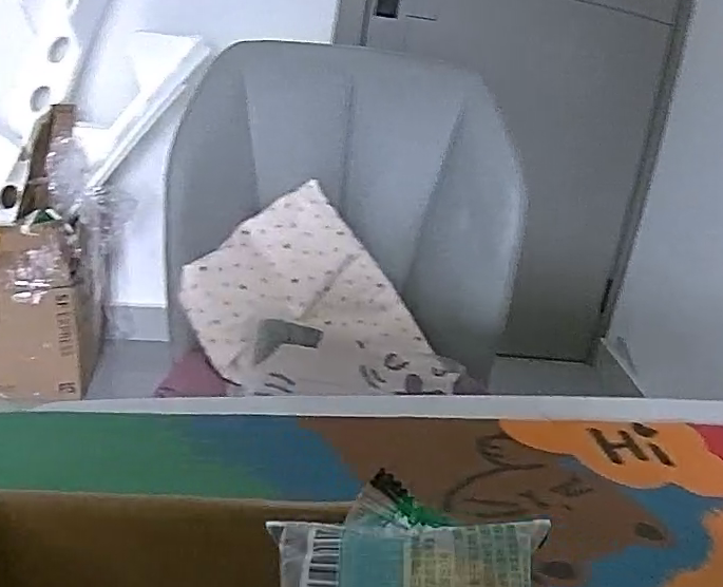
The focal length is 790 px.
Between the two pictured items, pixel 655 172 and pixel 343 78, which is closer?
pixel 343 78

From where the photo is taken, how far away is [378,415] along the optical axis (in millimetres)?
495

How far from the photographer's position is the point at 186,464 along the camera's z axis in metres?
0.423

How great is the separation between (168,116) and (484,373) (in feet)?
3.373

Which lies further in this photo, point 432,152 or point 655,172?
point 655,172

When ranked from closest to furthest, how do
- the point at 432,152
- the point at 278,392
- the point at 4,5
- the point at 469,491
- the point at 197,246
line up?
the point at 469,491 < the point at 278,392 < the point at 197,246 < the point at 432,152 < the point at 4,5

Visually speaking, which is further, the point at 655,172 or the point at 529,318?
the point at 529,318

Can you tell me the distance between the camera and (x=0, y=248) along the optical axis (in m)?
1.532

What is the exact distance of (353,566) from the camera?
0.119 metres

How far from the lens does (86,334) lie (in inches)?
67.37

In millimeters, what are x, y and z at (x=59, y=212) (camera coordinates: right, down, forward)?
(-639, -190, 1590)

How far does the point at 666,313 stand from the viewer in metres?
1.855

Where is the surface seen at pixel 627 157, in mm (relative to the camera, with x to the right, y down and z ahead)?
(690, -377, 1979)

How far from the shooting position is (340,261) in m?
1.009

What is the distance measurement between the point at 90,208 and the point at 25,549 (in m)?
1.458

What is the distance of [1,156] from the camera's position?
152.2cm

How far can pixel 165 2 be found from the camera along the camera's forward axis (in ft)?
5.511

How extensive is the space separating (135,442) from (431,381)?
1.899 ft

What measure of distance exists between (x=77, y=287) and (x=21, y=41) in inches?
24.04

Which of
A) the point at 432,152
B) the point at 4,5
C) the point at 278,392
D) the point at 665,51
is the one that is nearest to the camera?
the point at 278,392

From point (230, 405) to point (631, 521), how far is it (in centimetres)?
25.4

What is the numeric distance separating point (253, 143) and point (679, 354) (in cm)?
122.4

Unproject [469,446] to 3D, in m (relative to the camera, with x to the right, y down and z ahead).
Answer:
(0.066, 0.093, 0.474)
